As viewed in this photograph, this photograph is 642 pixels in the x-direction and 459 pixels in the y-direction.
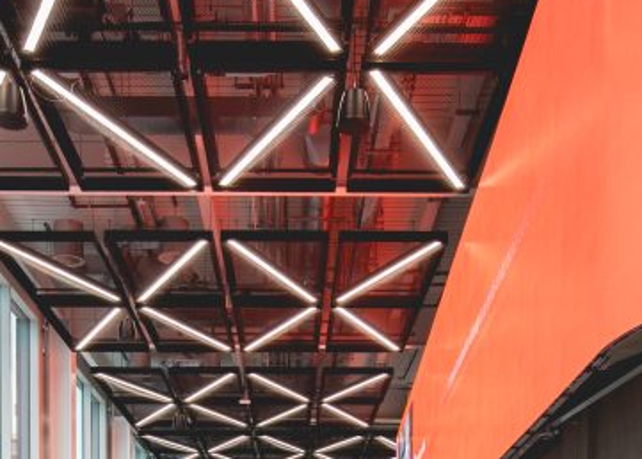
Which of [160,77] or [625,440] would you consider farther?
[160,77]

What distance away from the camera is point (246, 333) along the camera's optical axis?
16552 mm

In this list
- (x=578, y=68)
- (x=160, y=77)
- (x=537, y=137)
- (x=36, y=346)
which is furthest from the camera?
(x=36, y=346)

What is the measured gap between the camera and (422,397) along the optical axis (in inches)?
643

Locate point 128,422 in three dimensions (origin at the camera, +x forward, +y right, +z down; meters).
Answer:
(26.11, -3.73, 3.75)

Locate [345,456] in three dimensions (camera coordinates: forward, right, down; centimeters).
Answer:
(3043, 56, 511)

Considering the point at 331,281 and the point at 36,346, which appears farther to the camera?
the point at 36,346

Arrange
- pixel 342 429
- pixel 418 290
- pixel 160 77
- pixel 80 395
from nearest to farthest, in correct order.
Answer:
pixel 160 77, pixel 418 290, pixel 80 395, pixel 342 429

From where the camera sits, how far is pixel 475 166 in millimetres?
10579

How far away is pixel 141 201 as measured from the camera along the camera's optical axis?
43.8ft

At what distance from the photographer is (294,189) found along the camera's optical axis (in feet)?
35.1

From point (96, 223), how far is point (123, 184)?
9.67ft

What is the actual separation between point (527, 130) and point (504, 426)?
1929mm

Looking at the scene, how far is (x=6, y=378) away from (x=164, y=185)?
5.99 metres

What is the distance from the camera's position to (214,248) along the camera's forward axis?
42.9 feet

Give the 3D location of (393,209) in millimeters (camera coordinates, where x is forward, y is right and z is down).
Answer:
(13443, 720, -201)

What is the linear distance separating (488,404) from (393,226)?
514 centimetres

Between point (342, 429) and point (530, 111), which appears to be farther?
point (342, 429)

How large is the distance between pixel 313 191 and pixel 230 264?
121 inches

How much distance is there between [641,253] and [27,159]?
8113mm

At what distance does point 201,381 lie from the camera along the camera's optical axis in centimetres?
2142

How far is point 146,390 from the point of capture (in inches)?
858

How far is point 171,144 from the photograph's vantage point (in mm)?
11355
